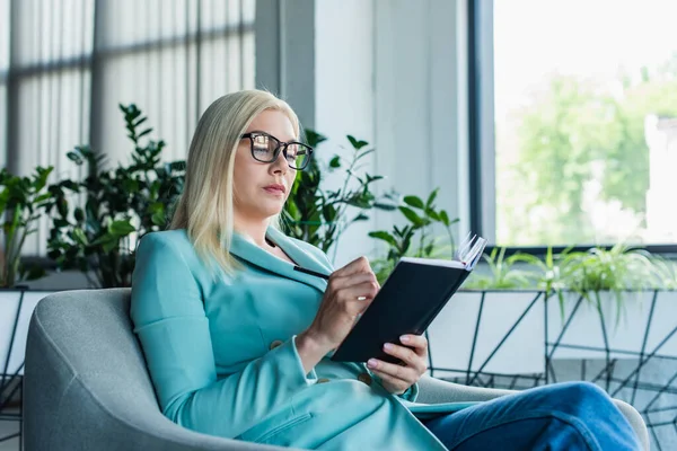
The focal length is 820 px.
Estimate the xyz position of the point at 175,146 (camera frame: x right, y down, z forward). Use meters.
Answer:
(-0.83, -0.40, 4.19)

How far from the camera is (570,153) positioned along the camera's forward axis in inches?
139

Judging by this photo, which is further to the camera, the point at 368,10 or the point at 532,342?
the point at 368,10

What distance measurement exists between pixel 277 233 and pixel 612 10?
237cm

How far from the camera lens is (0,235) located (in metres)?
5.00

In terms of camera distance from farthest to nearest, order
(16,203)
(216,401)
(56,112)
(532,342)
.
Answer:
1. (56,112)
2. (16,203)
3. (532,342)
4. (216,401)

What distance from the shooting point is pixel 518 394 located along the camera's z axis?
1.39m

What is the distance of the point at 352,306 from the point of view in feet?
4.25

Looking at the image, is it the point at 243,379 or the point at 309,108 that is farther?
the point at 309,108

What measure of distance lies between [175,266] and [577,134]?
2531 millimetres

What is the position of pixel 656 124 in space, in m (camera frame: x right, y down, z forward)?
(1.31, -0.42, 3.40)

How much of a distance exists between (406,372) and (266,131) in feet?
1.74

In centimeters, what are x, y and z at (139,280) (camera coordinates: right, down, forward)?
(-34, 9, 141)

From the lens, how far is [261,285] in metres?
1.50

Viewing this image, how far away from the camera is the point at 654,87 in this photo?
11.2 ft

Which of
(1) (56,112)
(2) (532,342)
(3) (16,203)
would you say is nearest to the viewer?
(2) (532,342)

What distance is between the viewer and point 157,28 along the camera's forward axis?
4.33 metres

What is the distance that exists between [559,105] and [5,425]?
9.63 feet

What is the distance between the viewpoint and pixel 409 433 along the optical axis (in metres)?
1.38

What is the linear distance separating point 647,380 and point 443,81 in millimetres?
1501

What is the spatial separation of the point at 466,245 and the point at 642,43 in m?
2.54

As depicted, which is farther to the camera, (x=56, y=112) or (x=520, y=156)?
(x=56, y=112)

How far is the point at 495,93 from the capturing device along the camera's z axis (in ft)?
12.1
